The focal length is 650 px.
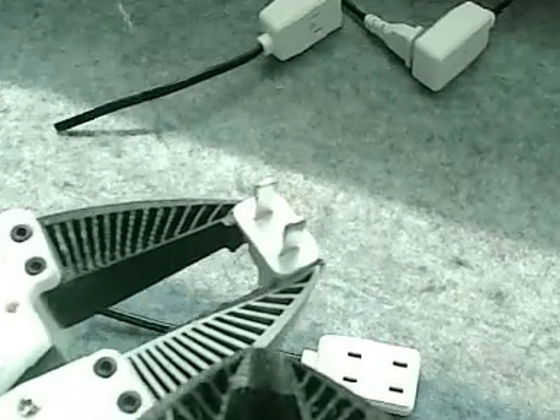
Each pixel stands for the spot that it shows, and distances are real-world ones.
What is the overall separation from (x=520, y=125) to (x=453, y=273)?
0.100 m

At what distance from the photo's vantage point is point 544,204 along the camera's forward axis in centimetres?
34.9

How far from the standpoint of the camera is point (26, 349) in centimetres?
15.6

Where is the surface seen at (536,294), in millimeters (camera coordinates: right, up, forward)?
(132, -44, 330)

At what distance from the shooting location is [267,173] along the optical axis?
0.363m

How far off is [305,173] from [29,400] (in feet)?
0.768

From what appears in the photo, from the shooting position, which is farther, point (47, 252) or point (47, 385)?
point (47, 252)

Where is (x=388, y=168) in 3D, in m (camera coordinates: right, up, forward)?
(0.060, 0.023, 0.361)

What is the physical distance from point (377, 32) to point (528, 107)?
9.8 cm

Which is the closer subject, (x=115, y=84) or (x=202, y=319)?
(x=202, y=319)

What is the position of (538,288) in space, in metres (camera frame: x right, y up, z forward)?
(0.134, -0.041, 0.331)

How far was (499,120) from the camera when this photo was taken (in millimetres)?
371

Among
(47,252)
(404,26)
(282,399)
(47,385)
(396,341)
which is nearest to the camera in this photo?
(282,399)

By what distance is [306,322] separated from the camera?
12.96 inches

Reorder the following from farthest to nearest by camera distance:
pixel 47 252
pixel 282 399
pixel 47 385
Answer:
pixel 47 252, pixel 47 385, pixel 282 399

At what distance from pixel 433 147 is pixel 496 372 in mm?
129

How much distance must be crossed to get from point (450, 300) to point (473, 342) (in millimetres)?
24

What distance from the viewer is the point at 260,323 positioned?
0.172 m

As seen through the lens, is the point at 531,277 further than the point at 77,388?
Yes

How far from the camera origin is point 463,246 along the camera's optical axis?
0.341 m

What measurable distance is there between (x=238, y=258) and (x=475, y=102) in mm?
164

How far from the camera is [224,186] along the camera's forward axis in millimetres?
360

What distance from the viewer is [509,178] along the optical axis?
35.6 centimetres
